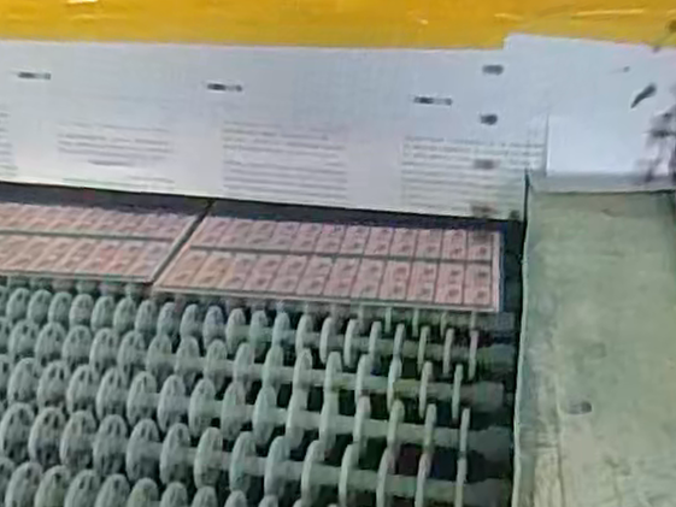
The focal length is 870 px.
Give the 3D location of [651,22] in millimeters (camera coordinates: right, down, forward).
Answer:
(285, -211, 794)

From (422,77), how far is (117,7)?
1.045 feet

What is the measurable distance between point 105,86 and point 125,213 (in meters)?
0.137

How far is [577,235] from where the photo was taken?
28.83 inches

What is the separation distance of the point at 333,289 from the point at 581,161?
27.8 cm

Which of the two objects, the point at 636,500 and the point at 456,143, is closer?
the point at 636,500

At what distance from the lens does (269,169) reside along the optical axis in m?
0.917

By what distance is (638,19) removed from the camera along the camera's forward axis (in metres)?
0.797

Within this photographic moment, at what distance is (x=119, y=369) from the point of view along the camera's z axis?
67.2 centimetres

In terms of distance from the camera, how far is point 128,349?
2.273 feet

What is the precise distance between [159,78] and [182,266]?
219 mm

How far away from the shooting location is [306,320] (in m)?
0.741

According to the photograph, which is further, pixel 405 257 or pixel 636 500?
pixel 405 257

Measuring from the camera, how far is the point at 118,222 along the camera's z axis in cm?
91.9

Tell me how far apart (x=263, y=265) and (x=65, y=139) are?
0.985 feet

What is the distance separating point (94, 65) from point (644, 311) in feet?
1.992

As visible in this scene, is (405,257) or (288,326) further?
(405,257)

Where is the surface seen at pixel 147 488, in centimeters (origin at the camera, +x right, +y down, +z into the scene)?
(-12.1, 14.9, 54.7)

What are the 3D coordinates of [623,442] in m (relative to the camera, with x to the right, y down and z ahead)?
(0.159, 0.105, 0.481)

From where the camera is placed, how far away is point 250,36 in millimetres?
864

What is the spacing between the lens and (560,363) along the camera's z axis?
55.0cm

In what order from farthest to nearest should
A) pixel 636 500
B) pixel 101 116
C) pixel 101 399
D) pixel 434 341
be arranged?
pixel 101 116 > pixel 434 341 > pixel 101 399 > pixel 636 500

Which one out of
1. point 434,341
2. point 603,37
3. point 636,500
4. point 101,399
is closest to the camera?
point 636,500
